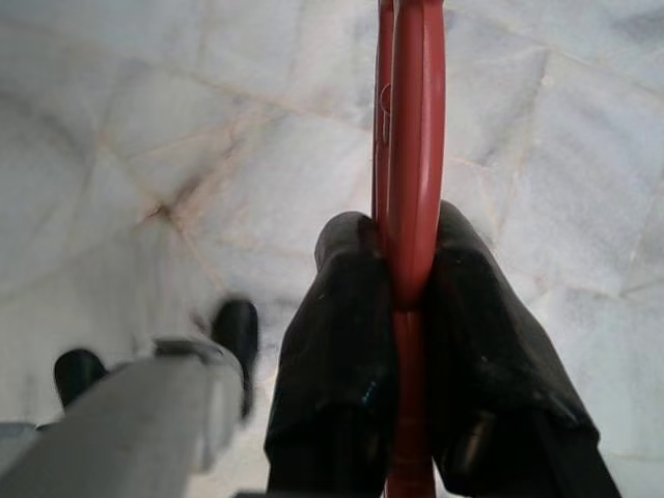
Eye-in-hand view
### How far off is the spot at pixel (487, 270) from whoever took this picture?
6.5 cm.

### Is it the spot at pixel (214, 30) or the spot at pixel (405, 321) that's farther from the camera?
The spot at pixel (214, 30).

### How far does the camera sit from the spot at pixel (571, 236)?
74.6 cm.

